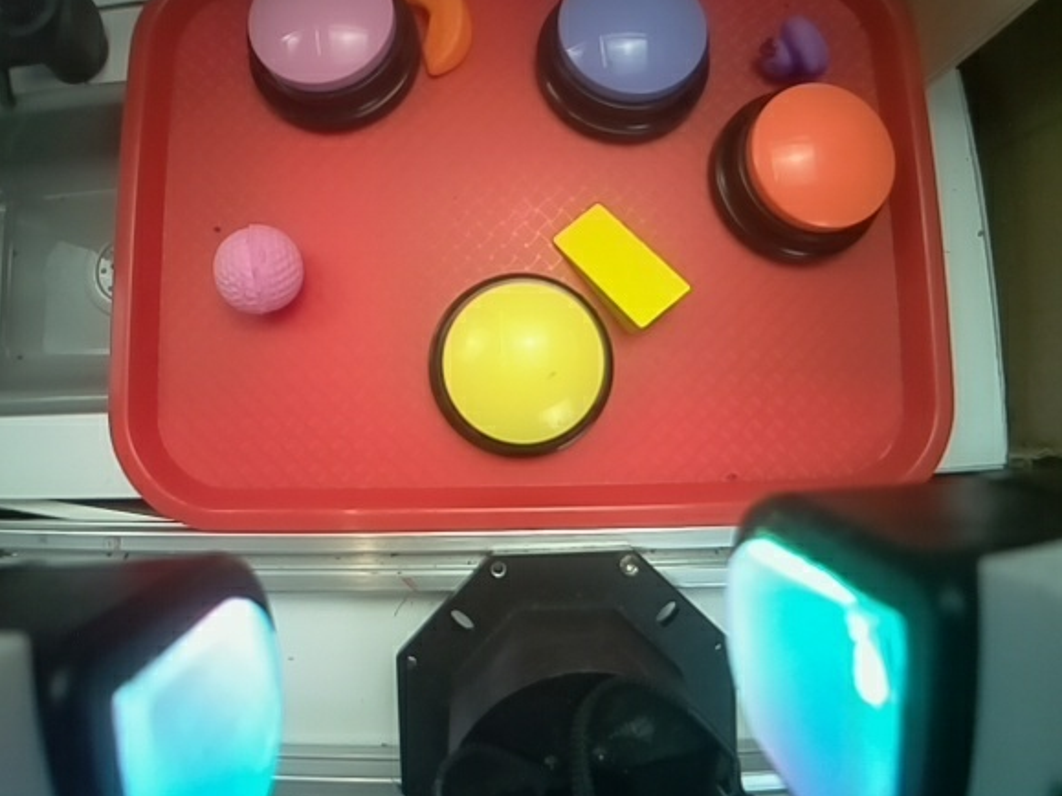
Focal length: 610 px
Query: Scanning this photo from bottom to top, which do you reach first, the orange button at (811,165) or the blue-purple button at (626,41)?
Result: The orange button
Query: Say the orange button at (811,165) is blown rightward. Does it drift toward the edge or the middle of the image?
Result: The edge
Query: If someone said the blue-purple button at (626,41) is to the right of the orange button at (811,165) in this photo, would they be wrong?
Result: Yes
Query: If a person looks straight into the lens, is the pink button at (325,30) on their left side relative to the blue-purple button at (626,41)?
Result: No
Query: If I poke the pink button at (325,30) on its right side, will it slide toward the centre of the photo?
Result: No
